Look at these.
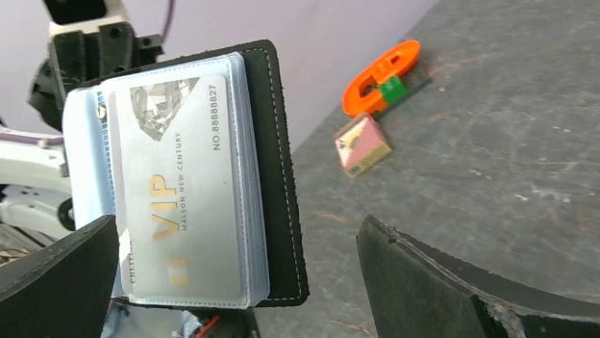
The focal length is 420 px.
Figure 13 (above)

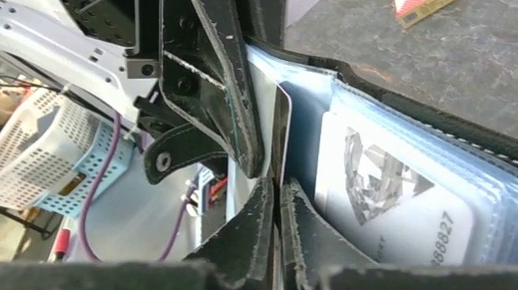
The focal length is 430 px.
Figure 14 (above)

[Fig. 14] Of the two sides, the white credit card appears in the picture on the right.
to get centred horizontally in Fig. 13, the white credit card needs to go right.
